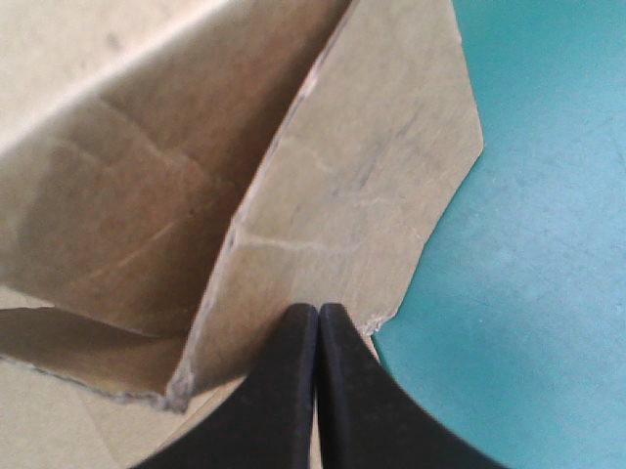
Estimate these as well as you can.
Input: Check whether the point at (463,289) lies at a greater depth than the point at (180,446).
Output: yes
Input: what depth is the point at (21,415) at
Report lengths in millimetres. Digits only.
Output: 323
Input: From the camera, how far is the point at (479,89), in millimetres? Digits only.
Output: 253
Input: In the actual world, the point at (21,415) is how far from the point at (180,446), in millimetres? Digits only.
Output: 331
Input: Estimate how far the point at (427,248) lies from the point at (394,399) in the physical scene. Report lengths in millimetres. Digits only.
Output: 179
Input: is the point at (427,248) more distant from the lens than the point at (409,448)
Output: yes
